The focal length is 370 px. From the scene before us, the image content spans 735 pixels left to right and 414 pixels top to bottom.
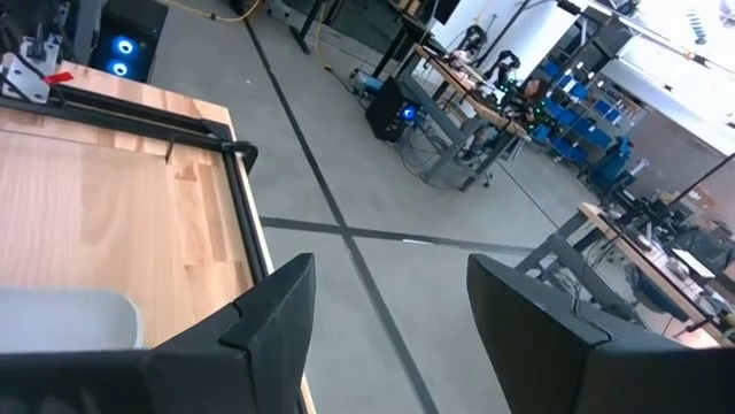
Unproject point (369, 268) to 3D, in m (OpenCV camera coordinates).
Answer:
(0.023, 0.369, 2.154)

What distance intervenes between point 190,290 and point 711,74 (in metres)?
6.039

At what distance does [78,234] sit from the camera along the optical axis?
0.477m

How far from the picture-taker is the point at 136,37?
1.702 metres

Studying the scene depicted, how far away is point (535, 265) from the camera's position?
9.237 ft

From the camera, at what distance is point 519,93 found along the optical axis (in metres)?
3.453

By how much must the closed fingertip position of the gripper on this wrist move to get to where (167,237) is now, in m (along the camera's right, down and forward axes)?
(-0.301, 0.030, 0.437)

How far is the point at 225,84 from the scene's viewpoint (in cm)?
281.3

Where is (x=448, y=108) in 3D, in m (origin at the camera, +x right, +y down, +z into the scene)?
(0.801, -0.916, 3.598)

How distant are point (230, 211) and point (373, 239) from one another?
1.769m

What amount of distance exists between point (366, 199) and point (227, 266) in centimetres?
215.5

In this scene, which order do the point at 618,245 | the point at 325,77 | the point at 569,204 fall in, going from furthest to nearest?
the point at 569,204 > the point at 325,77 > the point at 618,245

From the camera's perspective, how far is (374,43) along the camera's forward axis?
512.6cm

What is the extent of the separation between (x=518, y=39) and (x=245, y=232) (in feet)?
13.675

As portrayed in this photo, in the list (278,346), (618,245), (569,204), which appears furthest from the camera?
(569,204)

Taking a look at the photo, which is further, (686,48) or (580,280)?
(686,48)

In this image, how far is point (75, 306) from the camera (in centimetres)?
25.7

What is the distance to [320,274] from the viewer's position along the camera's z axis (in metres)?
1.910

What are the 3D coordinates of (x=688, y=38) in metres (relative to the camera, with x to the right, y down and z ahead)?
(3.926, -2.005, 4.501)

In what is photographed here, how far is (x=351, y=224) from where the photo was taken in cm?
237.8

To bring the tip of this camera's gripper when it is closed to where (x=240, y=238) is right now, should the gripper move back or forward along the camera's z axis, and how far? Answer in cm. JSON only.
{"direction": "forward", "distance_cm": 51.5}

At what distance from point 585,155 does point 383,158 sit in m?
3.774

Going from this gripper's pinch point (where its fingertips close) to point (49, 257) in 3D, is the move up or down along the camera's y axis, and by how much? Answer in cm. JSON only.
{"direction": "down", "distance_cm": 4.4}

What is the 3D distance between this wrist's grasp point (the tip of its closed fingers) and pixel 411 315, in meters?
2.047

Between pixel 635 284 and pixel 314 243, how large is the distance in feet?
9.853

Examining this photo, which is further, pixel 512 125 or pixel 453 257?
pixel 512 125

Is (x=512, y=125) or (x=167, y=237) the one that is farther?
(x=512, y=125)
